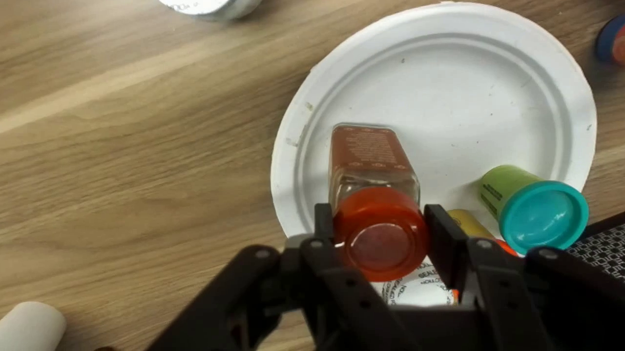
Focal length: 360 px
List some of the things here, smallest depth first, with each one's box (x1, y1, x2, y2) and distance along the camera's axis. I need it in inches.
white cylinder: [380, 257, 457, 307], 8.0 in
green container teal lid: [500, 181, 589, 254], 8.8 in
white paper plate: [271, 3, 596, 236], 9.3 in
black mesh object: [566, 222, 625, 283], 10.5 in
white cylinder: [0, 302, 66, 351], 11.2 in

